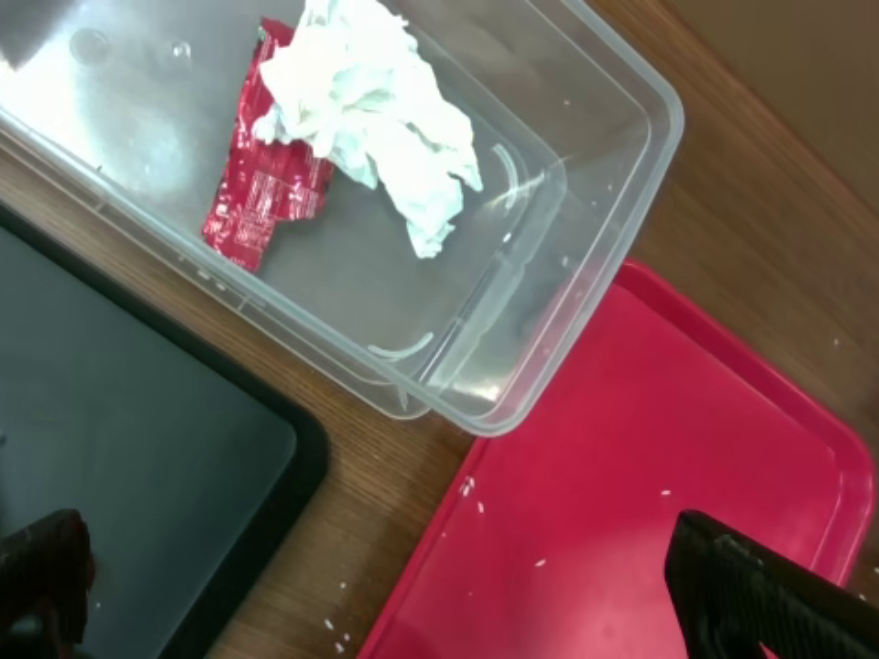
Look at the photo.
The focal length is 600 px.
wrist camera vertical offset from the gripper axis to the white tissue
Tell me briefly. Estimate: 4.4 cm up.
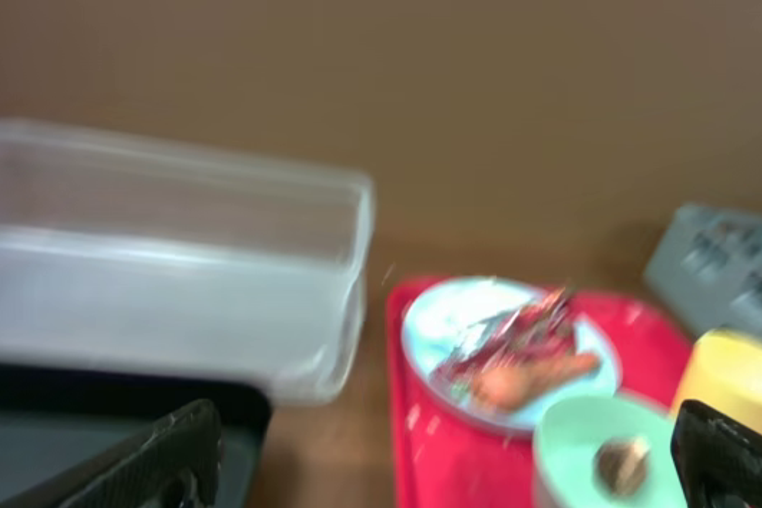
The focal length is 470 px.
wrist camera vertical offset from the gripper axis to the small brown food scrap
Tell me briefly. Estimate: 17.0 cm down.
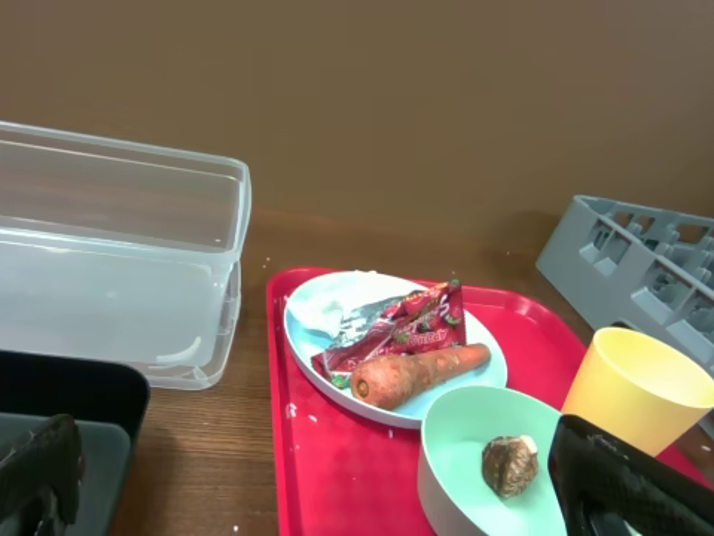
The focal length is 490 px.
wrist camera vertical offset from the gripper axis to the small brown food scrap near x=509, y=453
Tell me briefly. Estimate: 15.5 cm down.
